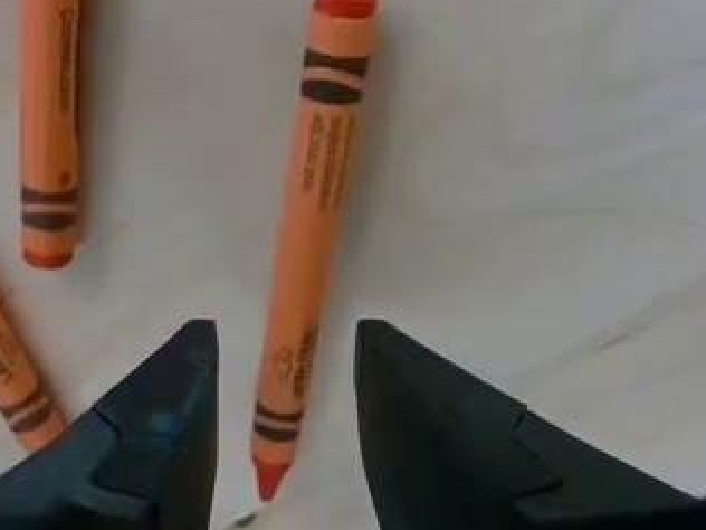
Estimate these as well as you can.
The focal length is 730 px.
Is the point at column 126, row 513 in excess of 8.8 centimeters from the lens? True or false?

false

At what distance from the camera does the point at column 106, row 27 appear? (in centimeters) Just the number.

9.8

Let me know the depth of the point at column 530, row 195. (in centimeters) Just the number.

11.4

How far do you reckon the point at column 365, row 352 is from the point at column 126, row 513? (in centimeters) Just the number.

5.0

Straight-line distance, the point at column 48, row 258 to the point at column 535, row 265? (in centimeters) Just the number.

7.7

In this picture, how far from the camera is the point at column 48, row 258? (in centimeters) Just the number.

11.0

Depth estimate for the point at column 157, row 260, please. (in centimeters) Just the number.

11.7

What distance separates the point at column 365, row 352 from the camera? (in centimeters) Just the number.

9.9

